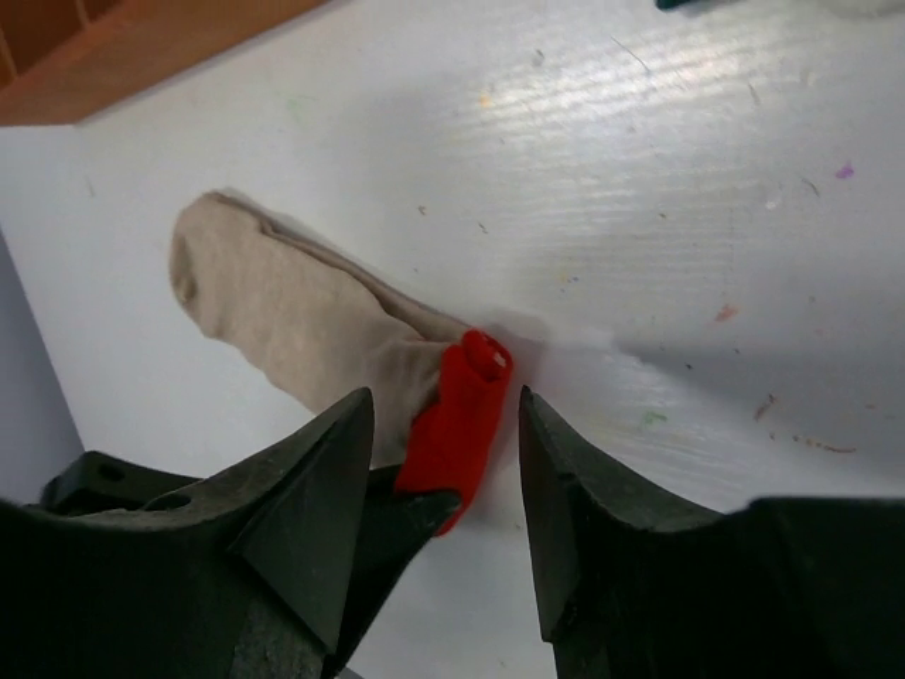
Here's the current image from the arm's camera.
Input: The beige sock @ (x=328, y=333), left of the hand or right of it?
Output: left
Input: How much reach is still needed along the approach axis to get level with the beige sock @ (x=328, y=333)?
Output: 2.8 inches
